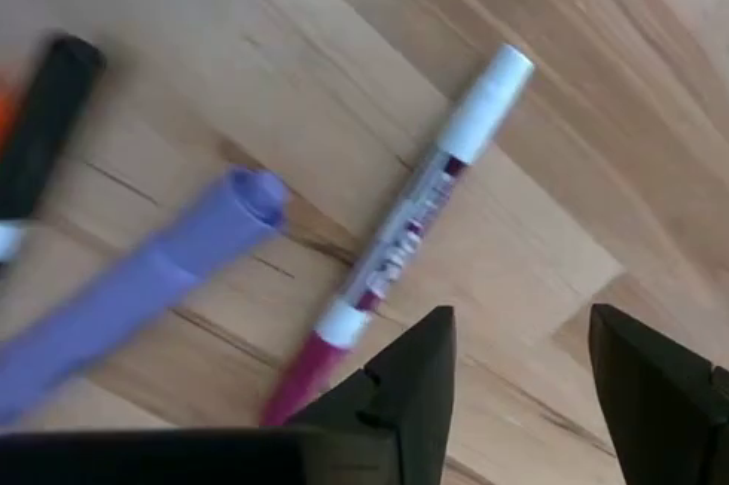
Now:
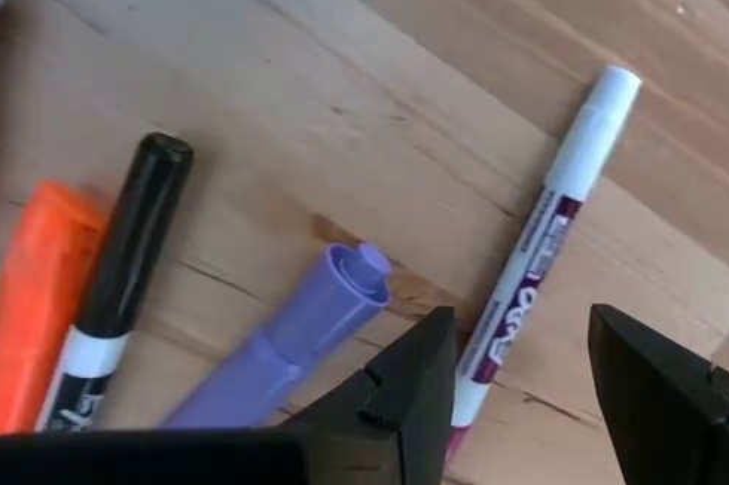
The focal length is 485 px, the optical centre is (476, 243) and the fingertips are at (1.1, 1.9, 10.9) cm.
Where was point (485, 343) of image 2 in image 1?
[364, 275]
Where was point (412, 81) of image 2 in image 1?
[326, 25]
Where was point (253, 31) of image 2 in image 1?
out of view
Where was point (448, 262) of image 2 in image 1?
[343, 200]
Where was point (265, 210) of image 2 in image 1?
[174, 125]
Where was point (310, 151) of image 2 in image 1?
[224, 75]
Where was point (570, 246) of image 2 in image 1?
[455, 201]
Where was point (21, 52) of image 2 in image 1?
out of view
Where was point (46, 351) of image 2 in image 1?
out of view
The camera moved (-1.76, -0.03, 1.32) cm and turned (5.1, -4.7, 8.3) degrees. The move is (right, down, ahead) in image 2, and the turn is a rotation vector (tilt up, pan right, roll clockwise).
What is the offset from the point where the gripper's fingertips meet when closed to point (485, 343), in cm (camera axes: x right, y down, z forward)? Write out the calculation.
Match in image 1: (364, 275)
Lens distortion: small
With the camera's turn undone = (364, 275) rotated by (-5.1, 4.7, -8.3) degrees = (413, 331)
Shift in x = 413 - 485 = -72 px
Pixels from centre = 413 - 476 = -63 px
Depth = (focal length * move right - pixels from centre * move ahead) / shift = (485 * (-1.76) - (-63) * 1.32) / (-72) = (-853.6 - (-83.16)) / (-72) = -770.44 / (-72) = 10.7 cm
Right of the camera = (x - centre x) * depth / focal length = (485 - 476) * 10.7 / 485 = 0.2 cm
Down from the camera = (y - centre y) * depth / focal length = (343 - 243) * 10.7 / 485 = 2.2 cm
From the fingertips = (right, down, depth) - fingertips = (0.2, 2.2, 10.7) - (1.1, 1.9, 10.9) = (-0.9, 0.3, -0.2) cm
Would closing now pinch that exact spot? yes
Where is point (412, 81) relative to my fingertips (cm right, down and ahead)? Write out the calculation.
Match in image 1: (326, 25)
Lens distortion: small
With the camera's turn undone = (326, 25) rotated by (-5.1, 4.7, -8.3) degrees = (348, 99)
Shift in x = 348 - 412 = -64 px
Pixels from centre = 348 - 476 = -128 px
Depth = (focal length * move right - pixels from centre * move ahead) / shift = (485 * (-1.76) - (-128) * 1.32) / (-64) = (-853.6 - (-168.96)) / (-64) = -684.64 / (-64) = 10.7 cm
Right of the camera = (x - centre x) * depth / focal length = (412 - 476) * 10.7 / 485 = -1.4 cm
Down from the camera = (y - centre y) * depth / focal length = (81 - 243) * 10.7 / 485 = -3.6 cm
From the fingertips = (right, down, depth) - fingertips = (-1.4, -3.6, 10.7) - (1.1, 1.9, 10.9) = (-2.5, -5.5, -0.2) cm
Would closing now pinch that exact spot? no
